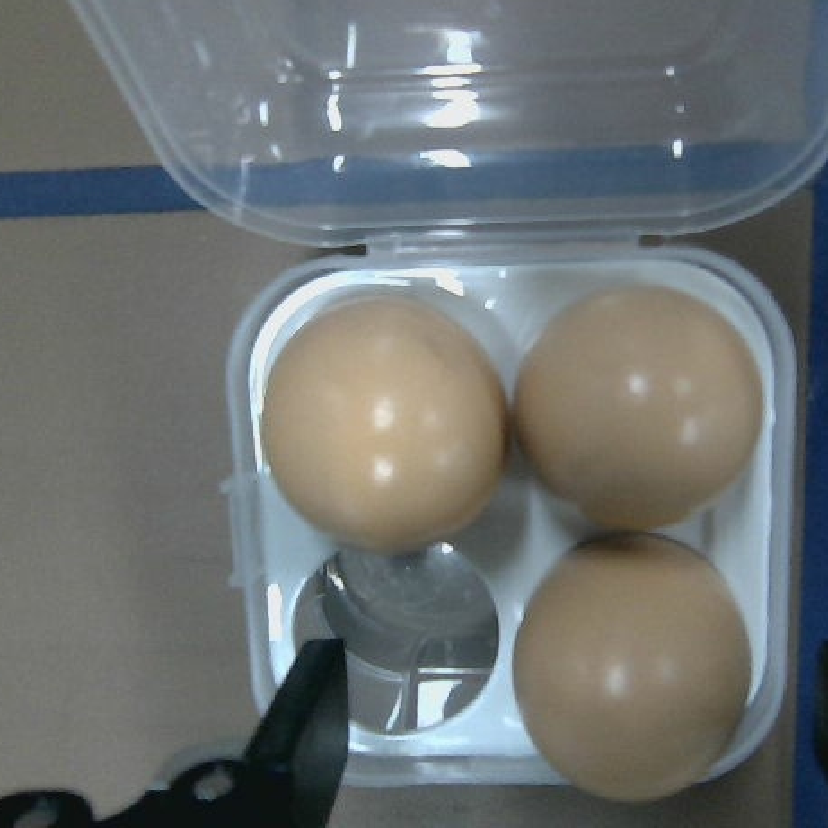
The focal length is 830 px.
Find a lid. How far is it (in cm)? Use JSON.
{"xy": [333, 105], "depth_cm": 17.6}
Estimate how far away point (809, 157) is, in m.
0.174
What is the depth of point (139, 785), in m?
0.206
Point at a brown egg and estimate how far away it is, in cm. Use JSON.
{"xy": [631, 649], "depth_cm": 14.0}
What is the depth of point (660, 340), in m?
0.134
